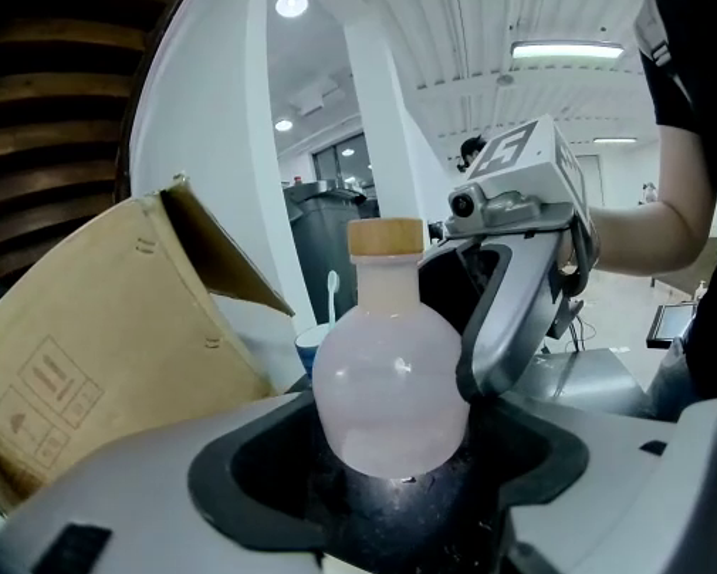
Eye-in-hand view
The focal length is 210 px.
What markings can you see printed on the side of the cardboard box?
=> It has square handling symbols, including upward arrows and an umbrella.
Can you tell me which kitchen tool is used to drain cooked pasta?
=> A colander
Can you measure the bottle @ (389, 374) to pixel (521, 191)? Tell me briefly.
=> Estimated: 134 mm.
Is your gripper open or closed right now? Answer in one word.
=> Open
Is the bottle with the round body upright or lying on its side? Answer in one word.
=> Upright
